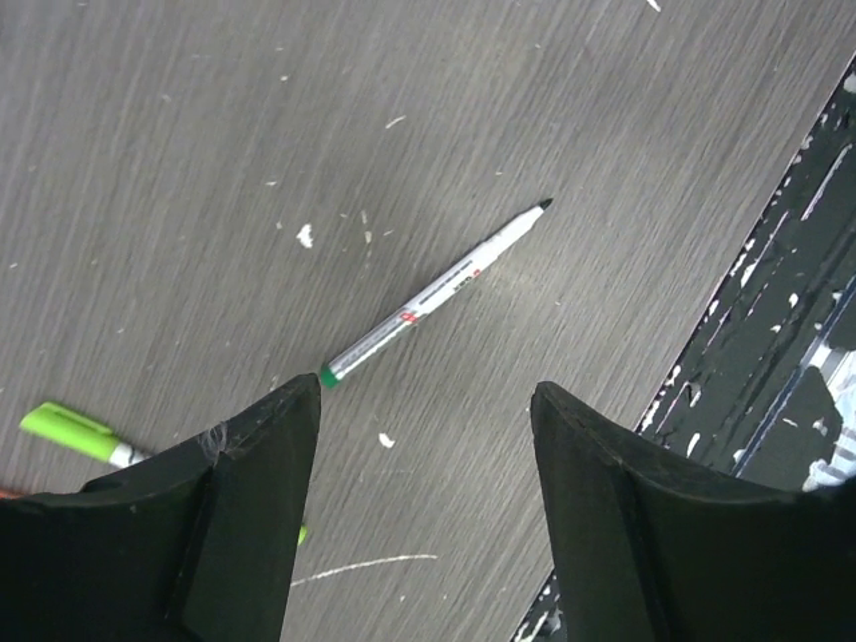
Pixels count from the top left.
Could you estimate how far the green cap seen at column 51, row 421 is from the fingertips of the gripper, in m? Answer in JSON.
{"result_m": 0.195}
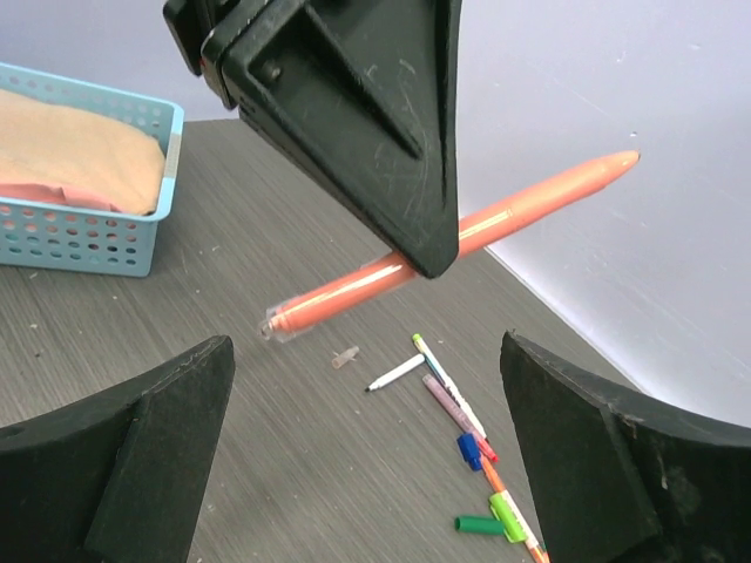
Could you estimate how far the light blue plastic basket seen at column 42, row 235 is from the fingertips of the gripper, in m? Answer in JSON.
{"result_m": 0.359}
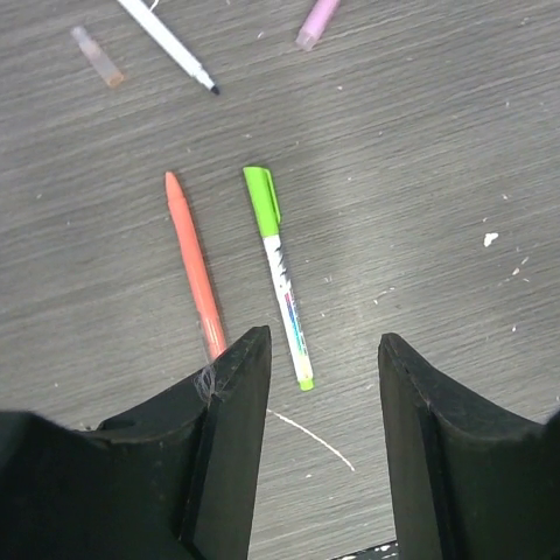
Could you estimate how far the lime-green cap seen at column 258, row 177 is from the fingertips of the gripper, in m? Answer in JSON.
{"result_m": 0.143}
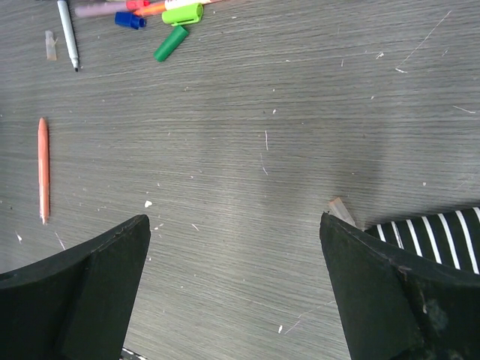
Could you estimate how far the black-and-white striped cloth seen at column 445, row 239 is from the fingertips of the gripper, in m? Answer in JSON.
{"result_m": 0.144}
